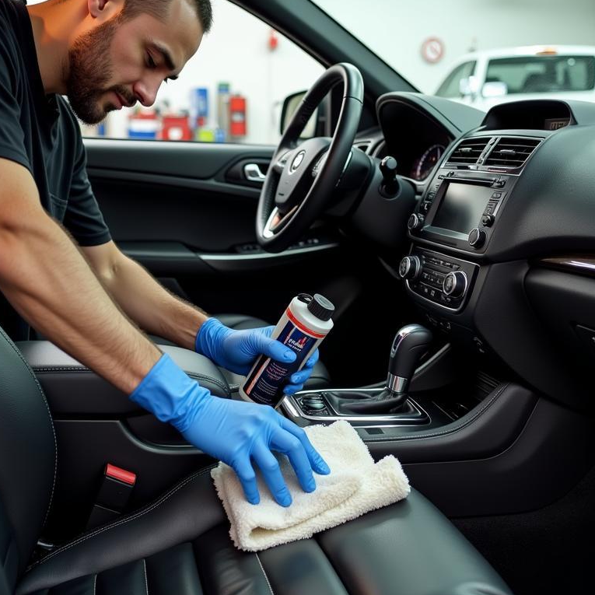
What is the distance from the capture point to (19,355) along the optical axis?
903 mm

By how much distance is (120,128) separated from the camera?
6.74 m

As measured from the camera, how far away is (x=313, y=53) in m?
1.91

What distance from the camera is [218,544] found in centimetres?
89

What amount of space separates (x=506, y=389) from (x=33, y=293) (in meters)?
0.81

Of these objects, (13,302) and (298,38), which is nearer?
(13,302)

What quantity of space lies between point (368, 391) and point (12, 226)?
808 mm

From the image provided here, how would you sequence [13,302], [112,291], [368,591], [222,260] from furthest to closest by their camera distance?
[222,260], [112,291], [13,302], [368,591]

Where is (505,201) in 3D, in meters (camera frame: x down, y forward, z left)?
(-0.16, 1.17, -0.34)

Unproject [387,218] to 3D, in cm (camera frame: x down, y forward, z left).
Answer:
(-17, 157, -20)

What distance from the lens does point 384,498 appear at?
0.92 m

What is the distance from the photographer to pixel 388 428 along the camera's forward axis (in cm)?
129

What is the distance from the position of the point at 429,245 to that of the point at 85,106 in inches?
27.6

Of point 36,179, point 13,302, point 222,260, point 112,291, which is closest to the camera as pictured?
point 13,302

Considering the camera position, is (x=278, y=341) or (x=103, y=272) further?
(x=103, y=272)

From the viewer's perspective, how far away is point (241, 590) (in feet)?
2.66

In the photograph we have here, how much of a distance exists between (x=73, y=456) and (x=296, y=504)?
0.34 metres

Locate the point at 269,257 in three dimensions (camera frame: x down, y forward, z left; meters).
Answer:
(-0.12, 2.13, 0.08)

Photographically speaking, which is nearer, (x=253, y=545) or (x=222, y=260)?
(x=253, y=545)

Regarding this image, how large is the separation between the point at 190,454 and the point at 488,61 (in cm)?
515

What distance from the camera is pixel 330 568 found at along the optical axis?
835 millimetres

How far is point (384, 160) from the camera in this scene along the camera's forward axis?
1.53m

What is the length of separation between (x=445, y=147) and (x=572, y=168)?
591 millimetres
